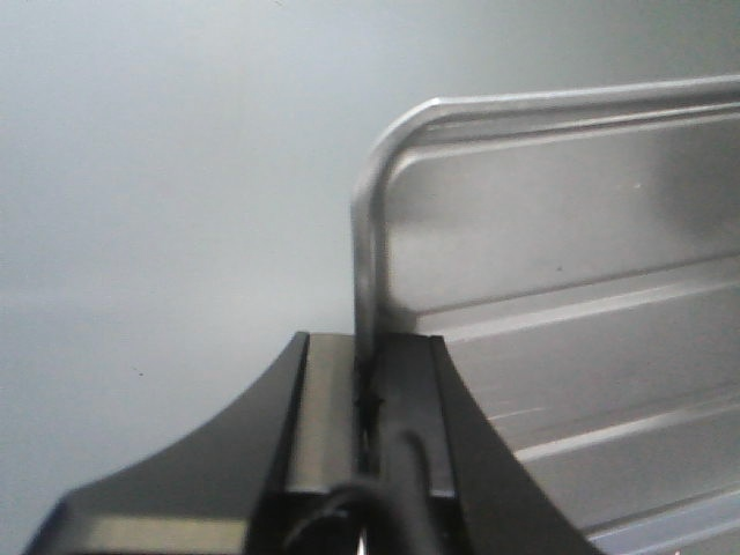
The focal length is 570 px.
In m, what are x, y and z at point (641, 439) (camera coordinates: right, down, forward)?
(0.092, 0.063, 0.185)

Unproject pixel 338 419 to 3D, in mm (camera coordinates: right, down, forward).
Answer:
(-3, 28, 93)

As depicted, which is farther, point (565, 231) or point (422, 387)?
point (565, 231)

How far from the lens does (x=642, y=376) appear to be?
18.0cm

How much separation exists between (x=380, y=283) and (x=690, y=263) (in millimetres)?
102

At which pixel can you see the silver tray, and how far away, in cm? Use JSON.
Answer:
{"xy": [555, 348], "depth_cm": 16.7}

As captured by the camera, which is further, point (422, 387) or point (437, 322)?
point (437, 322)

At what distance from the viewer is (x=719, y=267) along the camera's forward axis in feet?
0.566

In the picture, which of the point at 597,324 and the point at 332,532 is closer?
the point at 332,532

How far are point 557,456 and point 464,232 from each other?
0.289 ft

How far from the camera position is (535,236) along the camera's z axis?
5.81 inches

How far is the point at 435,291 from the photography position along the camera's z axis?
0.140m

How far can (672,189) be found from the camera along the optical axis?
0.156m

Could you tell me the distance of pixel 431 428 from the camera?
8.6 centimetres

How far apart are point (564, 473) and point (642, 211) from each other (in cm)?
8.7

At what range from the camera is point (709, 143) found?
0.153 meters

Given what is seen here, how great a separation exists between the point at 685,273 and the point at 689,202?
0.024 m

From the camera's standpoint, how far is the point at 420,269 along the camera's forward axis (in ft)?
0.443
